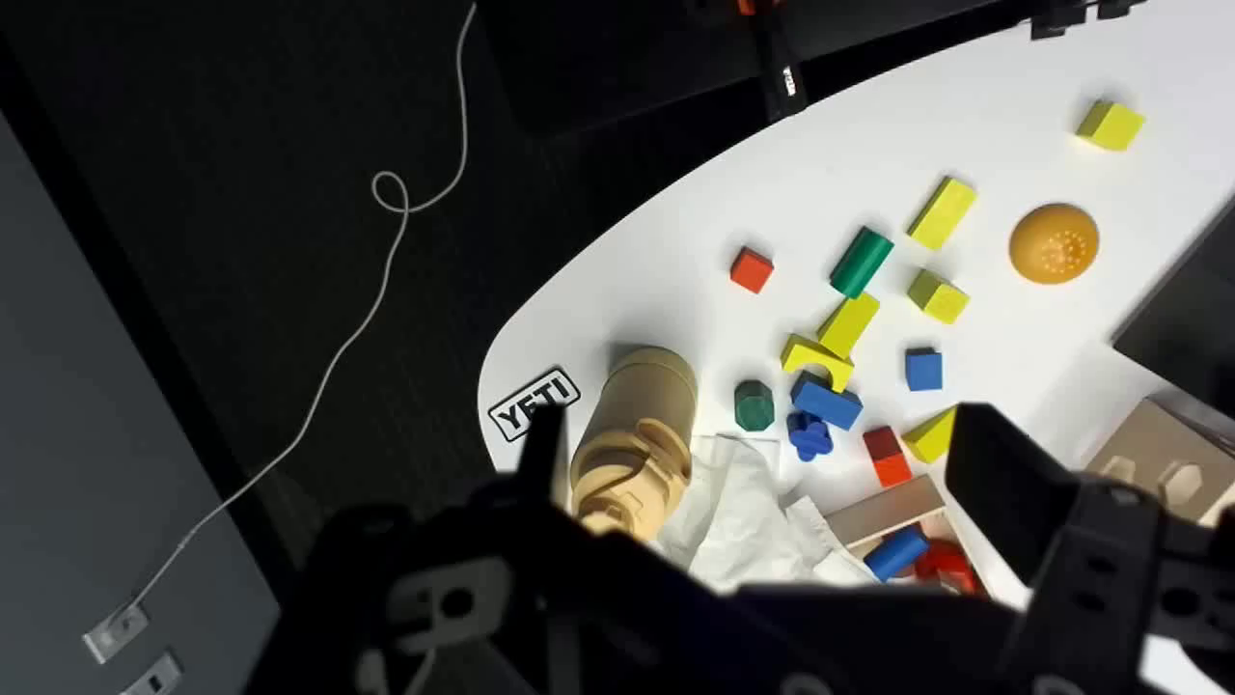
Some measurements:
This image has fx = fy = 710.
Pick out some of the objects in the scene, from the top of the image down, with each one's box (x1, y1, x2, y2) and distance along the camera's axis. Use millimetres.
yellow block: [1077, 100, 1145, 151]; 564 mm
yellow block: [909, 177, 976, 250]; 603 mm
orange dome: [1009, 204, 1099, 284]; 608 mm
green block: [831, 227, 893, 299]; 618 mm
red block: [730, 247, 774, 293]; 638 mm
yellow block: [908, 269, 969, 324]; 612 mm
yellow block: [817, 292, 879, 358]; 649 mm
yellow block: [781, 335, 854, 393]; 653 mm
blue block: [905, 348, 943, 391]; 662 mm
tan water bottle: [570, 348, 697, 541]; 488 mm
blue block: [791, 372, 864, 431]; 663 mm
green block: [734, 380, 775, 431]; 662 mm
cardboard box: [1086, 400, 1235, 527]; 614 mm
blue block: [787, 412, 833, 461]; 661 mm
red block: [863, 427, 912, 488]; 665 mm
cardboard box: [825, 476, 986, 596]; 682 mm
blue block: [864, 525, 929, 582]; 648 mm
red block: [914, 540, 979, 595]; 658 mm

